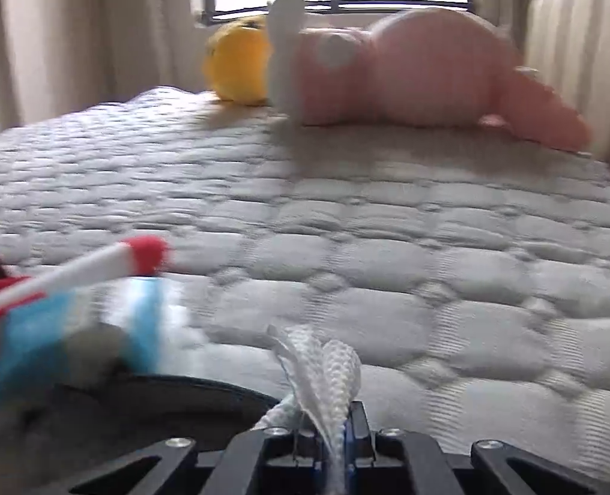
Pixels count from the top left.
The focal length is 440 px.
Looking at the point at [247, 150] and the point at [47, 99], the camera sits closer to the point at [247, 150].
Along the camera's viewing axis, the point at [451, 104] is 61 cm out.
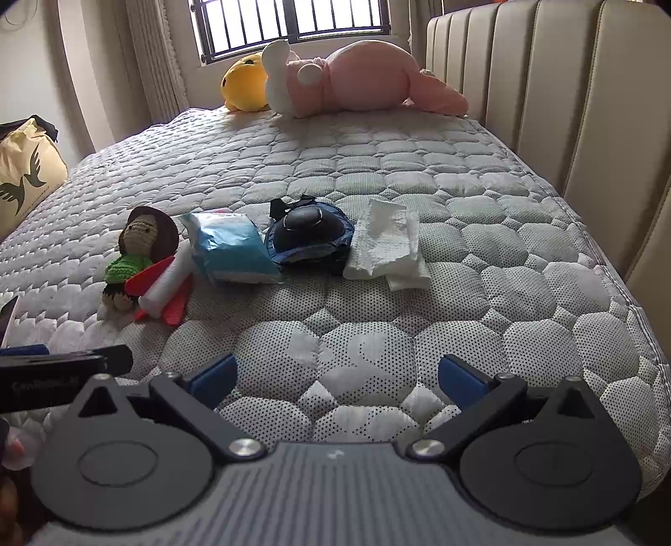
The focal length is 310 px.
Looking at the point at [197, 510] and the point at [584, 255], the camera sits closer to the point at [197, 510].
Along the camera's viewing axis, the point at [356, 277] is 27 cm out.
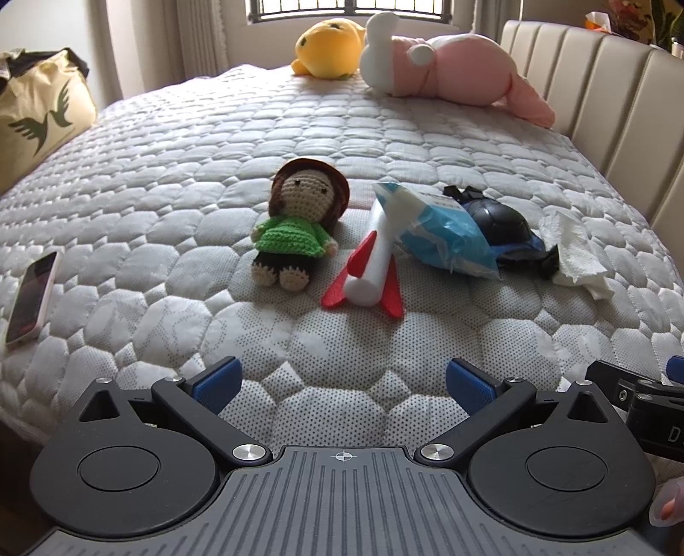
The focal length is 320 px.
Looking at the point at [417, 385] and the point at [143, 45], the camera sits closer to the point at [417, 385].
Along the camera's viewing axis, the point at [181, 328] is 24 cm out.
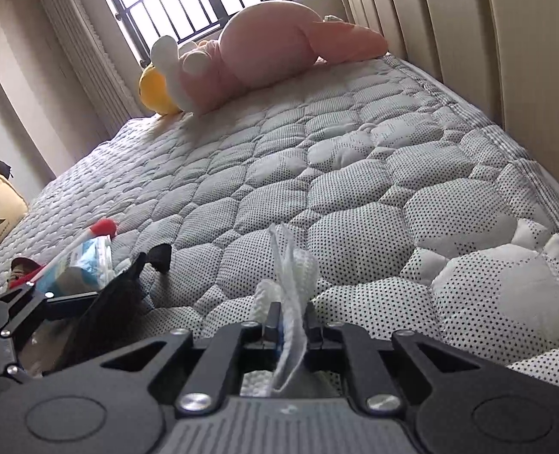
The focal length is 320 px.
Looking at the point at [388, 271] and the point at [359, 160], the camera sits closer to the point at [388, 271].
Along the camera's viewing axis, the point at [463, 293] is 14 cm out.
